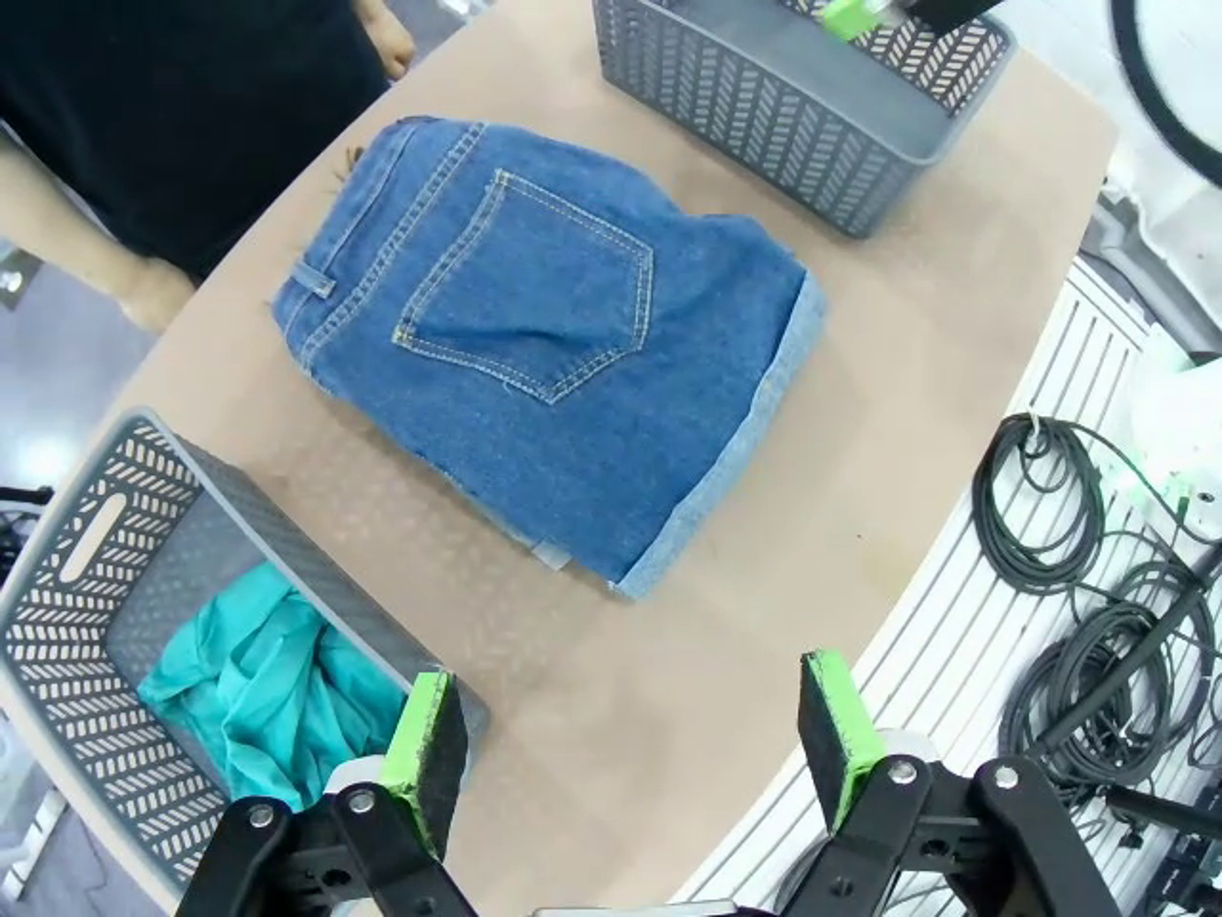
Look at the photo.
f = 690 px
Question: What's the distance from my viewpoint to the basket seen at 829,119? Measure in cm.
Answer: 40.7

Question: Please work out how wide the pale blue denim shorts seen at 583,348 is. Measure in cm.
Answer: 21.6

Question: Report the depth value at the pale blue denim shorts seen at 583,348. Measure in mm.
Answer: 402

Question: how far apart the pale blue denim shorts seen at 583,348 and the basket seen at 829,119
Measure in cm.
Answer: 23.0

